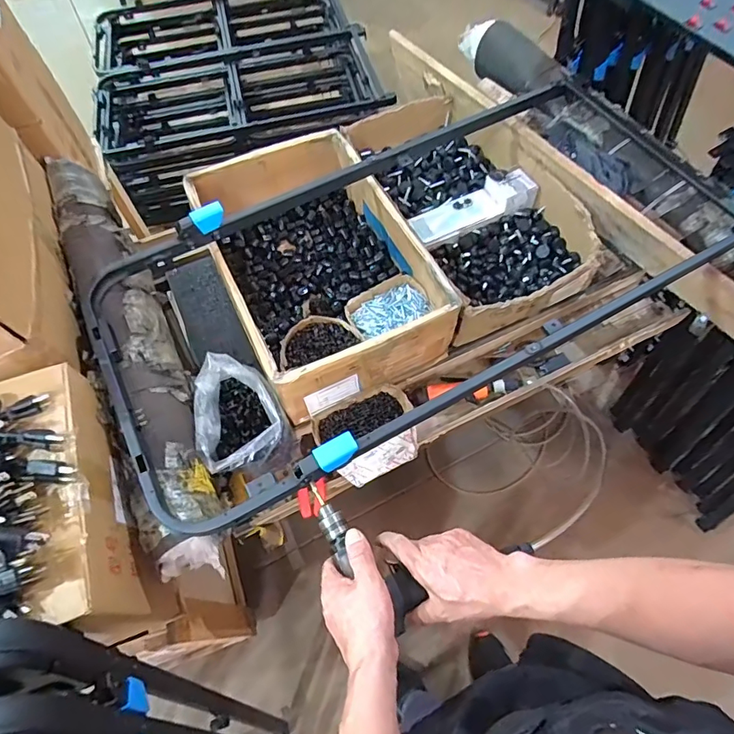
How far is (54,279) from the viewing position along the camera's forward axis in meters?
0.794

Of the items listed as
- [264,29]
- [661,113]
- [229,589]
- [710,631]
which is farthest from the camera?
[264,29]

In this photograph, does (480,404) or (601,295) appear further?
(601,295)

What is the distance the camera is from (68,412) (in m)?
0.635

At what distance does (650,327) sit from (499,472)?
2.331 feet

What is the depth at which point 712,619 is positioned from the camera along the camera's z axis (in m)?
0.390

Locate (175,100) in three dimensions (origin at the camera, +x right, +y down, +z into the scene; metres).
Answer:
(-0.836, -1.162, 2.079)

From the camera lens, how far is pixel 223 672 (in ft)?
4.219

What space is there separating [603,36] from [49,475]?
1.407 meters

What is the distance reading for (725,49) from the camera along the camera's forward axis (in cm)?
80.8

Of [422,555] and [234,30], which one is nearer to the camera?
[422,555]

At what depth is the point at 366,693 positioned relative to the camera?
0.451 m

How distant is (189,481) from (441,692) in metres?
1.004

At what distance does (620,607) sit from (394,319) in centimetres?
60.0

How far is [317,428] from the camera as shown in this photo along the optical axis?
0.859 metres

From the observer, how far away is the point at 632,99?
1367 mm

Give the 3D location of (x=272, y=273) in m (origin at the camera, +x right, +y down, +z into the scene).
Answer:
(-0.204, -0.203, 1.035)

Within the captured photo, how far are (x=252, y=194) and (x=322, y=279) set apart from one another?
0.240 meters

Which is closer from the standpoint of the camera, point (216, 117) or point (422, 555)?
point (422, 555)

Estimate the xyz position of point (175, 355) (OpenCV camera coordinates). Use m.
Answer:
(-0.325, -0.019, 0.807)

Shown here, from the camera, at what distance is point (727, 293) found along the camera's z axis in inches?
31.97

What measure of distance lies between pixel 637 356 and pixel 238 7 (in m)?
2.294

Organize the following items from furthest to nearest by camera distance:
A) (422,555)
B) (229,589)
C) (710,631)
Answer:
(229,589)
(422,555)
(710,631)
